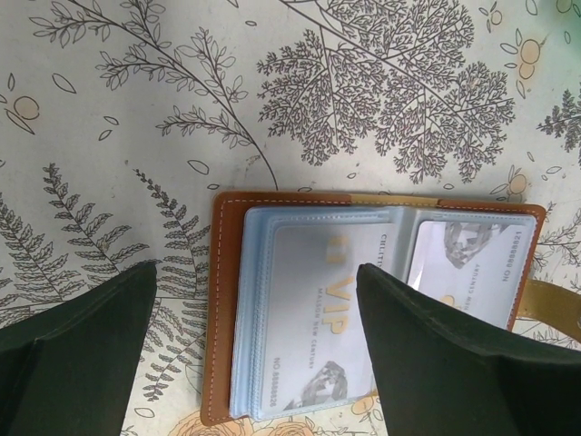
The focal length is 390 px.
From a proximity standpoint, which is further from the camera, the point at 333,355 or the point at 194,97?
the point at 333,355

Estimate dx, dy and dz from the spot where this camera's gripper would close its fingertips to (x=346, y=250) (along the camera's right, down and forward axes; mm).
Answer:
(35, -7, 10)

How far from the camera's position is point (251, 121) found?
14.5cm

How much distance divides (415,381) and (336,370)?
0.08m

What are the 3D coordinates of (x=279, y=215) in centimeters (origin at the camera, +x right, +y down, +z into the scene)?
(-0.4, -0.1, 14.4)

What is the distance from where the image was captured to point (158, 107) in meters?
0.13

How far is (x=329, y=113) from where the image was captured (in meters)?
0.15

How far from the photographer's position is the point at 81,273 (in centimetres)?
13.8

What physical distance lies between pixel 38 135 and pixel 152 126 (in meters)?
0.04

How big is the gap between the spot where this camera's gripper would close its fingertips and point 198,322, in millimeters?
36

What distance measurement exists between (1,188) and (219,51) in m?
0.09

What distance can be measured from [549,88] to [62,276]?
0.735ft

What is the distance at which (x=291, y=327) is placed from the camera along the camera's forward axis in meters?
0.16

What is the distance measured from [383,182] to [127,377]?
123mm

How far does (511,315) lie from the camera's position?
0.20m

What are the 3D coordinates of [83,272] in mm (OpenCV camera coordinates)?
(-77, 20, 138)

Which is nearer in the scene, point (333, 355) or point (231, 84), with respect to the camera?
point (231, 84)

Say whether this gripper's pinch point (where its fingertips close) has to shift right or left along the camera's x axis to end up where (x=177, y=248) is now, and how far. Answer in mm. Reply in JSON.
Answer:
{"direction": "left", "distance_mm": 31}

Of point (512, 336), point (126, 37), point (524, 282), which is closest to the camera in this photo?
point (512, 336)

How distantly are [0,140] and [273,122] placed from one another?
9.2 cm

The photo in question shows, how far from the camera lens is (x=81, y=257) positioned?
13.7 cm

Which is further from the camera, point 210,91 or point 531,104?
point 531,104

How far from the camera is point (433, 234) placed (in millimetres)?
173

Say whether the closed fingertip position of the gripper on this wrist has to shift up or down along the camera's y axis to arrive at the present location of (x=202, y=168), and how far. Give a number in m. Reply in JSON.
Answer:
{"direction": "up", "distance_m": 0.039}

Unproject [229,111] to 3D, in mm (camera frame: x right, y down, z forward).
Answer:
(-23, -39, 141)

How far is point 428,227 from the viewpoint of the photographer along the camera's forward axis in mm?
172

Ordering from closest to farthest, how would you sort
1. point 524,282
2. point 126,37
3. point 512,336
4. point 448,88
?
point 512,336
point 126,37
point 448,88
point 524,282
